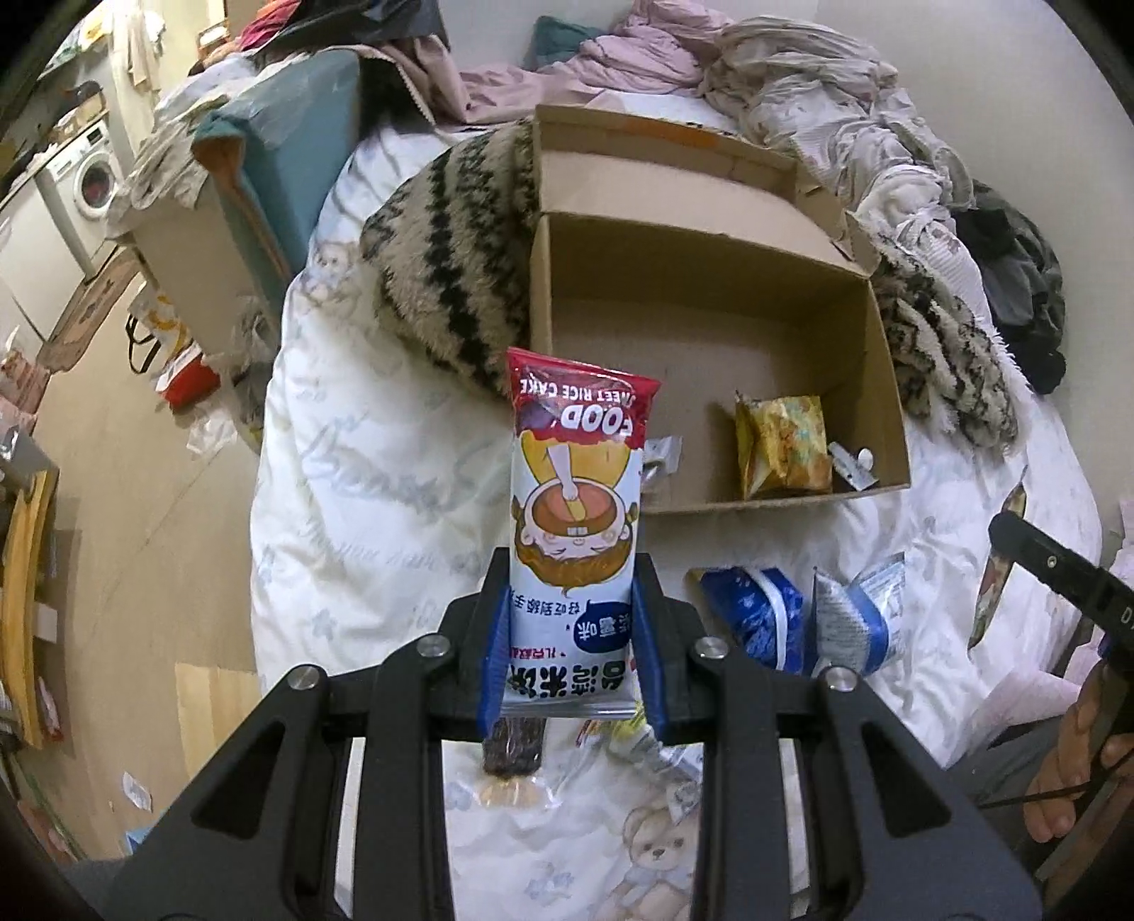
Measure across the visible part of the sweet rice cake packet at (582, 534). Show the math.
Physical size: about 3.0 cm
Opposite edges: (512, 529), (635, 538)
Apparent size = sqrt((635 - 512)^2 + (538 - 529)^2) = 123 px
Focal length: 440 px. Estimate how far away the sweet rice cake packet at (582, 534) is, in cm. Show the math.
Distance from the camera = focal length * physical size / apparent size = 440 * 3.0 / 123 = 10.7 cm
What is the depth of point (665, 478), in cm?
32.5
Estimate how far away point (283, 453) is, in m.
0.307
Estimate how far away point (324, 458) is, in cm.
29.7
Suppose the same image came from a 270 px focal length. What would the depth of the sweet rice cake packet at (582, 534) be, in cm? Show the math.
Distance from the camera = focal length * physical size / apparent size = 270 * 3.0 / 123 = 6.6 cm
